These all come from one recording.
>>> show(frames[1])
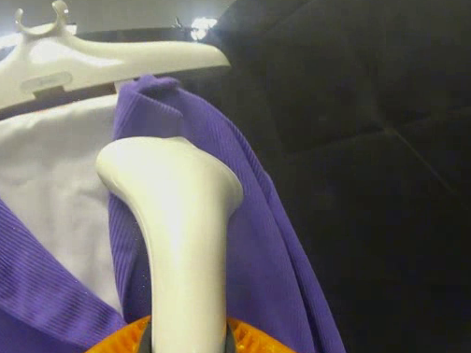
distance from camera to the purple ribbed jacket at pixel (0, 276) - 15.0 centimetres.
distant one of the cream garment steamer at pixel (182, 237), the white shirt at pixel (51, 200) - The white shirt.
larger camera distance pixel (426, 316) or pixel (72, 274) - Pixel (426, 316).
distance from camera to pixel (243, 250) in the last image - 25.0 centimetres.
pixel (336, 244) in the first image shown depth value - 74.2 centimetres.
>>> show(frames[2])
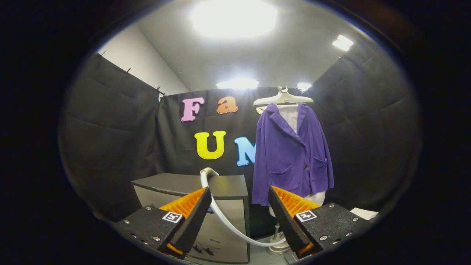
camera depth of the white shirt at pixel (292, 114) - 59.9 centimetres.
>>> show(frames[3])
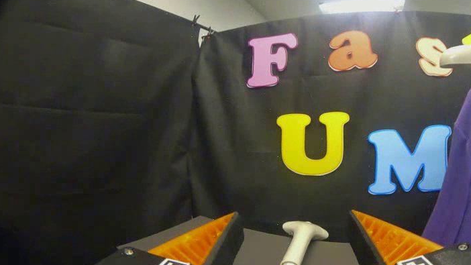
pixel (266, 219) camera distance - 92.9 centimetres.
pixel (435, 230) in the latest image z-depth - 21.6 centimetres.
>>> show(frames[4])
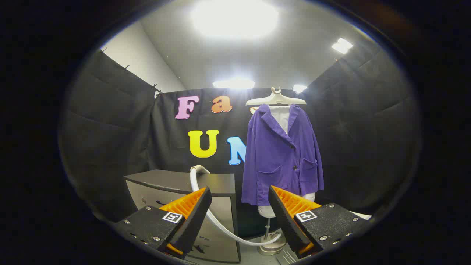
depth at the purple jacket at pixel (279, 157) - 54.9 centimetres.
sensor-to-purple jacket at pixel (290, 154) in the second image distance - 53.2 centimetres.
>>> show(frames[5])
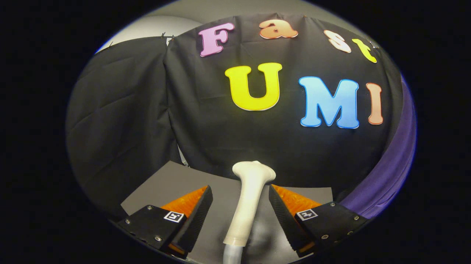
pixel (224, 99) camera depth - 66.1 centimetres.
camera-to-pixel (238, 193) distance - 25.4 centimetres.
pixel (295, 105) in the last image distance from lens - 56.2 centimetres.
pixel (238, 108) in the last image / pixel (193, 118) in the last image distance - 31.1 centimetres.
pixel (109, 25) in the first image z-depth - 243.4 centimetres.
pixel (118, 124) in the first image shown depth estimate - 23.2 centimetres.
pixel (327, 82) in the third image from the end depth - 89.2 centimetres.
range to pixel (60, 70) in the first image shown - 24.2 centimetres.
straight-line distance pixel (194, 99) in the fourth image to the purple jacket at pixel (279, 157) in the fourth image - 118.9 centimetres.
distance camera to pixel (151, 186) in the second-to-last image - 33.2 centimetres.
